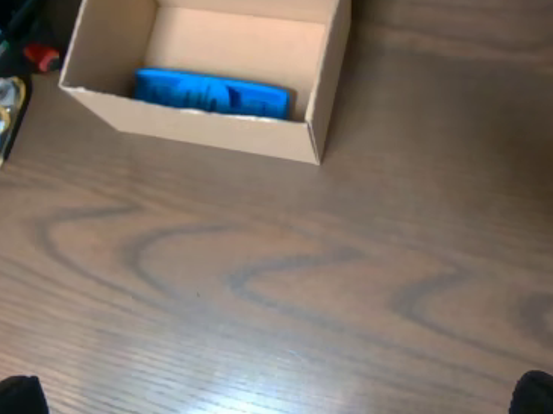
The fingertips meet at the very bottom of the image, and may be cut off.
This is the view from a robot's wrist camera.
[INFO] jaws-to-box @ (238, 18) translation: left 1 inch, then up 2 inches, then forward 17 inches
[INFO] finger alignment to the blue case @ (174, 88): left 3 inches, then up 0 inches
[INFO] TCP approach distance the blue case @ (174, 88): 14 inches
